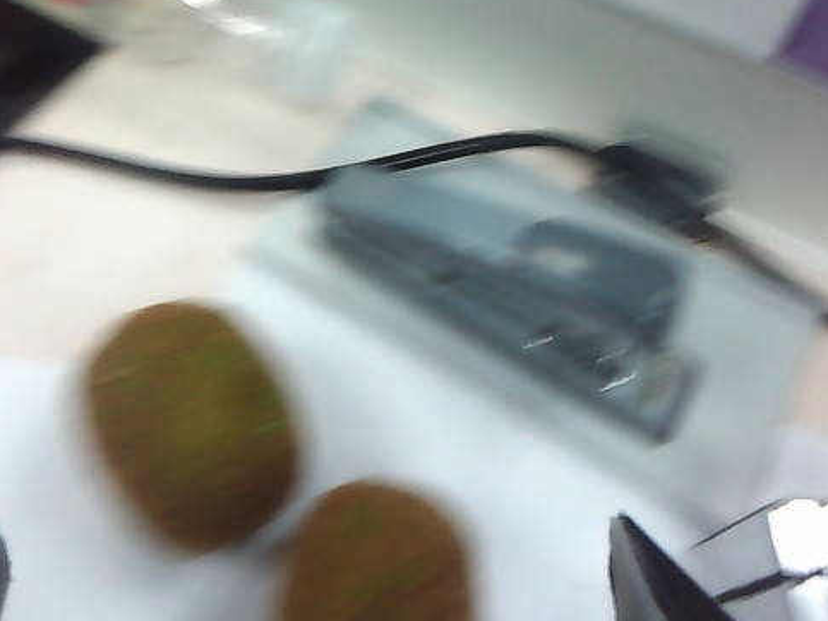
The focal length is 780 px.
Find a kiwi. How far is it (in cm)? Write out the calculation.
Position in the image: (194, 436)
Endpoints: (125, 321), (258, 527)
Span in pixels = sqrt((258 - 125)^2 + (527 - 321)^2) = 245 px
Real span ≈ 6.7 cm
Distance from the camera = focal length * real span / span in pixels = 780 * 6.7 / 245 = 21.3 cm
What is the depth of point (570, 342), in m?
0.251
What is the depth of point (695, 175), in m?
0.277
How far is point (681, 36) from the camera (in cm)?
24.0
